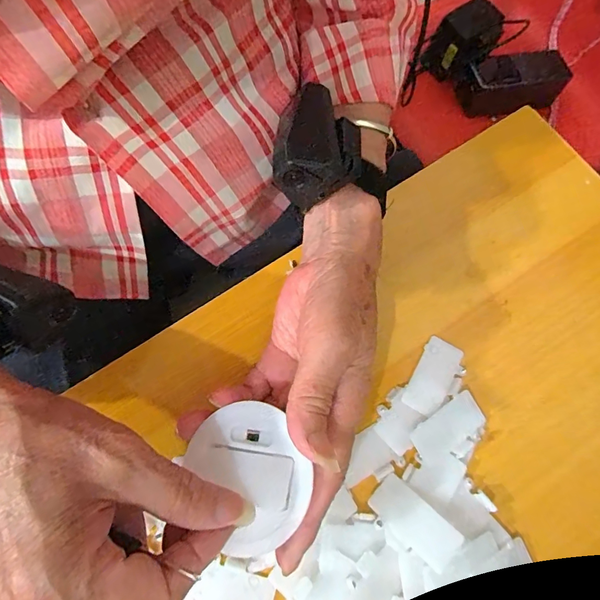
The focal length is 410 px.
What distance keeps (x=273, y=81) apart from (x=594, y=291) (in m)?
0.255

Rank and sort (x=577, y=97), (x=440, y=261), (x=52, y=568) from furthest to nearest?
(x=577, y=97) > (x=440, y=261) > (x=52, y=568)

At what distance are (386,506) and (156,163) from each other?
23.2 centimetres

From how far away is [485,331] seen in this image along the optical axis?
27.0cm

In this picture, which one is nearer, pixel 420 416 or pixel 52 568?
pixel 52 568

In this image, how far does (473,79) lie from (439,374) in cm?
44.3

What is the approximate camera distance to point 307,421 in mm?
185

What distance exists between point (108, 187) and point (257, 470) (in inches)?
6.90

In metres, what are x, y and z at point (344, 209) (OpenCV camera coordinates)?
(0.026, -0.053, 0.239)

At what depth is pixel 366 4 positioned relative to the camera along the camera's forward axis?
0.249 metres

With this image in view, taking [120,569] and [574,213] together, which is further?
[574,213]

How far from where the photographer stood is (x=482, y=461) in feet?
0.799

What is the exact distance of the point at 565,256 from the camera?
11.17 inches

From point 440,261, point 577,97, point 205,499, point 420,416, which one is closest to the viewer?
point 205,499

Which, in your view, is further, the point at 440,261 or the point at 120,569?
the point at 440,261

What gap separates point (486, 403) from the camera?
255 millimetres

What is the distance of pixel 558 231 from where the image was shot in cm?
28.9

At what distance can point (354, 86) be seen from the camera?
249 mm

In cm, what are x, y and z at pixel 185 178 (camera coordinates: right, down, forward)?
(-6.9, -7.4, 24.7)

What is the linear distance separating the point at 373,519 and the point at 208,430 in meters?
0.104

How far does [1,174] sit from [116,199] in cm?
5.6

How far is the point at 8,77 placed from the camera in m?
0.144

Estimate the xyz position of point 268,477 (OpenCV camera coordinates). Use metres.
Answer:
(-0.015, 0.085, 0.195)
